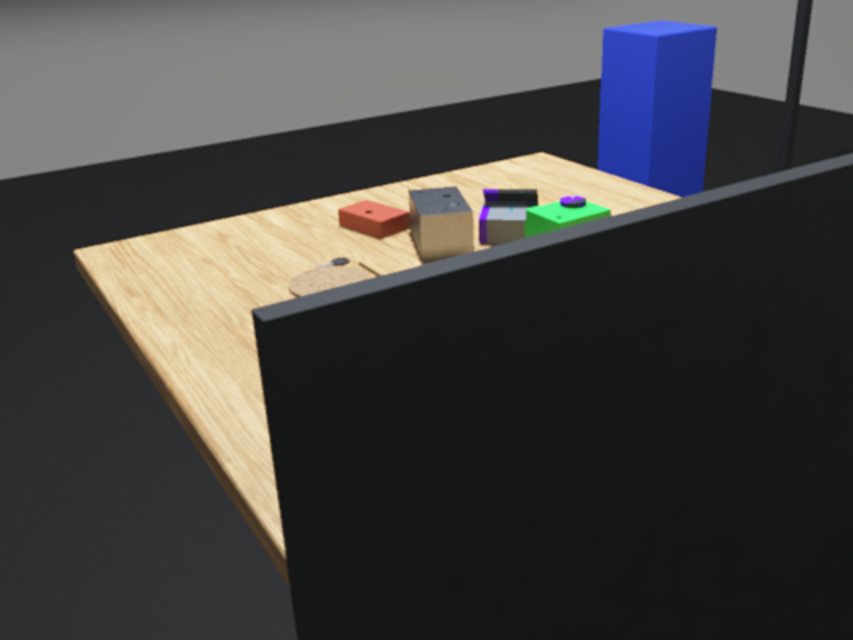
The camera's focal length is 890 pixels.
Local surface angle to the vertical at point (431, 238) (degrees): 0
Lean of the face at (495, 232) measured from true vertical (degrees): 0
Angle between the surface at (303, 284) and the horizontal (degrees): 0
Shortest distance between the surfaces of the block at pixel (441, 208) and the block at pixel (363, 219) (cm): 0.6
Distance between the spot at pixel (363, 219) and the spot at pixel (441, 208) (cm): 14.2
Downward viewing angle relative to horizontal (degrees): 25
